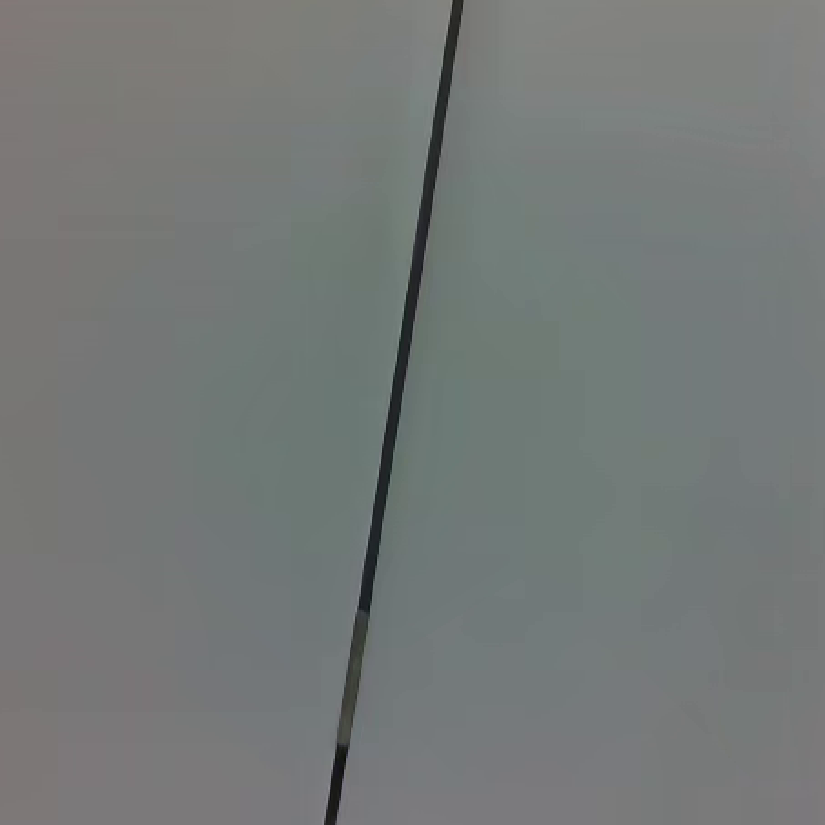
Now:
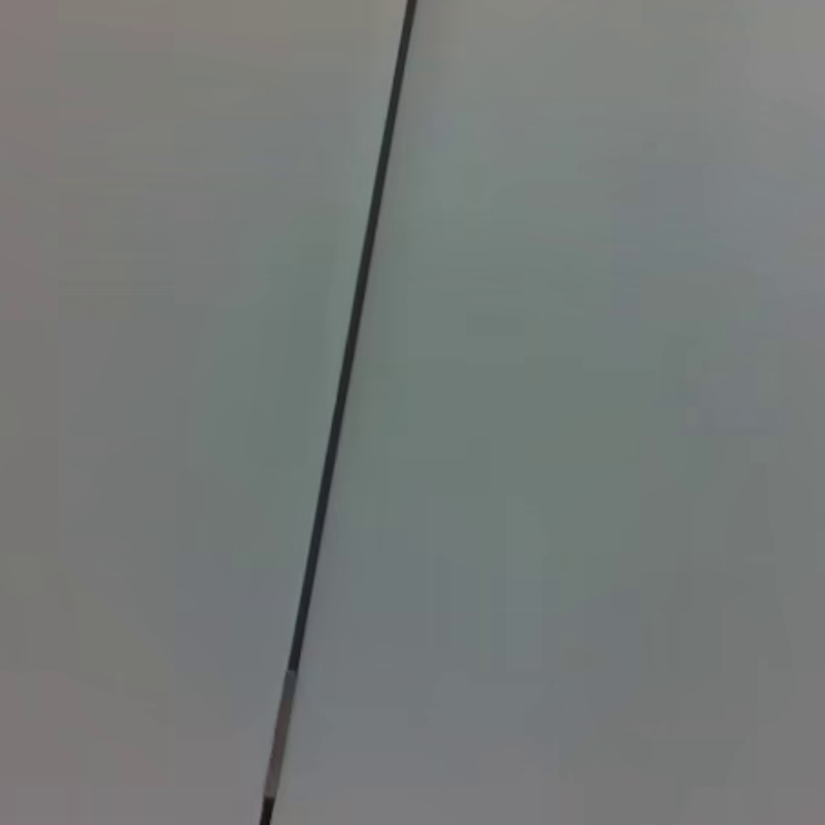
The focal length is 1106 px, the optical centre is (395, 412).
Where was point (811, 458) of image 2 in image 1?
out of view
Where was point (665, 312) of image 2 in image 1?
[764, 219]
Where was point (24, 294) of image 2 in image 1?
[64, 210]
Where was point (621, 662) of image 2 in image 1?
[717, 602]
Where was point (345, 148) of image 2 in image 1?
[407, 44]
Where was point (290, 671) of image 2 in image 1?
[358, 613]
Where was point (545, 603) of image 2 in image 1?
[632, 540]
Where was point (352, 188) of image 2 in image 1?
[415, 89]
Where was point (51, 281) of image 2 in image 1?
[93, 196]
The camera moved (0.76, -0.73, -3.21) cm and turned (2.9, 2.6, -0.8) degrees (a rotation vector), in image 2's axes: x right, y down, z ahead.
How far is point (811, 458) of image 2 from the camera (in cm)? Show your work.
Same point in image 1: out of view, so can't triangulate
Estimated depth ≈ 43.0 cm
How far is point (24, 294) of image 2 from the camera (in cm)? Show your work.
Same point in image 1: (64, 210)
Lens distortion: small
Without the rotation = (64, 210) rotated by (-2.9, -2.6, 0.8) degrees = (14, 260)
Disparity in y = 260 - 294 = -34 px
Pixels from centre = 260 - 412 = -152 px
Depth = (focal length * move down - pixels from centre * move ahead) / disparity = (1106 * (-0.73) - (-152) * (-3.21)) / (-34) = (-807.38 - 487.92) / (-34) = -1295.3 / (-34) = 38.1 cm
